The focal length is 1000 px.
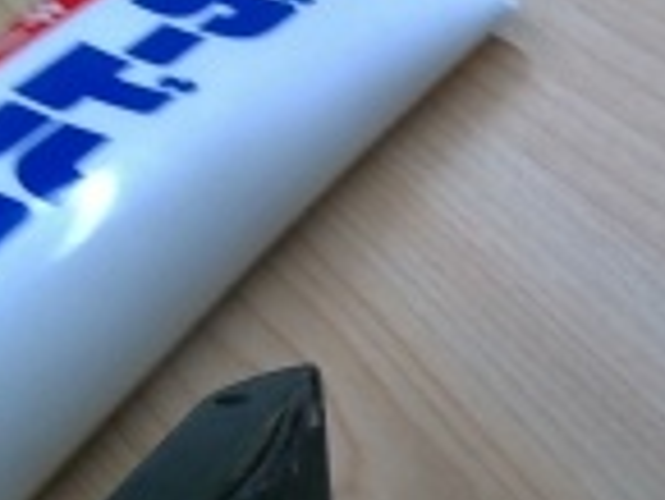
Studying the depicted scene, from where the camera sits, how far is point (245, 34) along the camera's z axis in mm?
145

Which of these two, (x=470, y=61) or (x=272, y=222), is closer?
(x=272, y=222)

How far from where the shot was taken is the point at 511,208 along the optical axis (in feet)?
0.49

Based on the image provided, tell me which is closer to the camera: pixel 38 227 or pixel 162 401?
pixel 38 227

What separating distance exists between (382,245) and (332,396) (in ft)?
0.08

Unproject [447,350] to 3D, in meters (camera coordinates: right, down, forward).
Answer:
(0.016, 0.014, 0.142)

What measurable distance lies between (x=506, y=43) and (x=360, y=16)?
0.094 feet

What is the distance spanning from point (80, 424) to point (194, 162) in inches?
1.39

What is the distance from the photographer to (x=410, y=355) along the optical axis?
143 mm

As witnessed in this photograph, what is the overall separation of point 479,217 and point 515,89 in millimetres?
24

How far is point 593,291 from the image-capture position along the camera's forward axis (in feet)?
0.46

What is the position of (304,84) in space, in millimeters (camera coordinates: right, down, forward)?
(-3, -22, 142)

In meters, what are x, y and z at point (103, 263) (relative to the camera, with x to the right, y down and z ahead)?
(-0.026, 0.002, 0.128)

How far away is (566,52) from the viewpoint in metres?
0.16

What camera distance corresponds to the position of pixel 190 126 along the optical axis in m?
0.14

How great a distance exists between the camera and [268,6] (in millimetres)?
148

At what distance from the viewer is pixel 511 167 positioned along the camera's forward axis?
15.3cm

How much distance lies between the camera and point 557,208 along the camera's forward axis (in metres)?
0.15

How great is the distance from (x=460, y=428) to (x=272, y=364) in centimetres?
2.9

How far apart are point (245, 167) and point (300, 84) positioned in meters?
0.01
